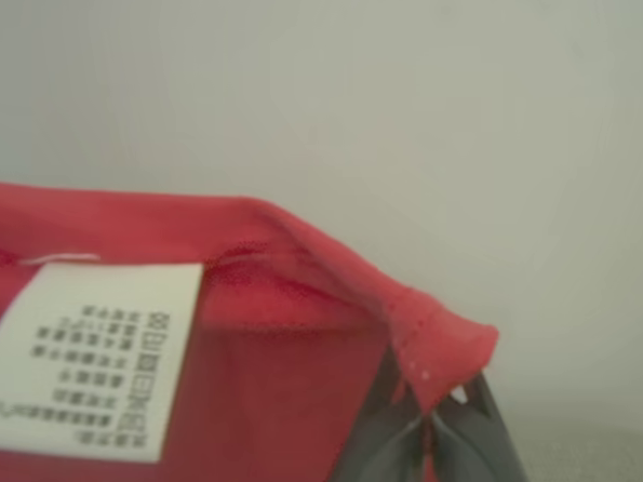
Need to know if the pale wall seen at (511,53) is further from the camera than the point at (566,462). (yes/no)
Yes.
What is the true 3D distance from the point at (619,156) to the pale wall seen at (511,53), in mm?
Around 113 mm.
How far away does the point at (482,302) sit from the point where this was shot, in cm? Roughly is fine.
Around 44 cm.
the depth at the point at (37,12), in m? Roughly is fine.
Around 0.45 m.
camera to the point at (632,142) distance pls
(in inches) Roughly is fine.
Around 15 in.
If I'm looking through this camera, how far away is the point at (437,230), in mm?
Around 435 mm.
